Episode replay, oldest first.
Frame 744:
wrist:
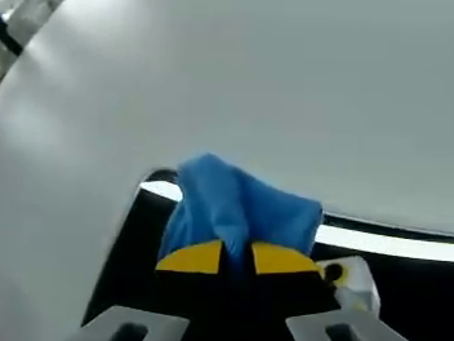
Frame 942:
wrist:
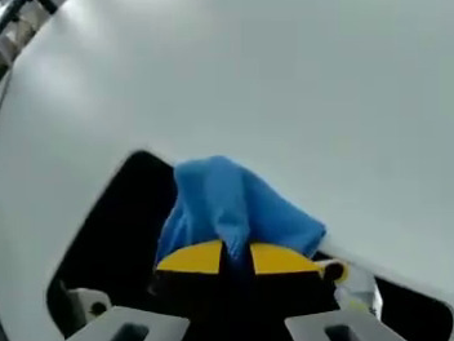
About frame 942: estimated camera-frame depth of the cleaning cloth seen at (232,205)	121 mm
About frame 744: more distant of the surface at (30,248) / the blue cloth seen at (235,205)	the surface at (30,248)
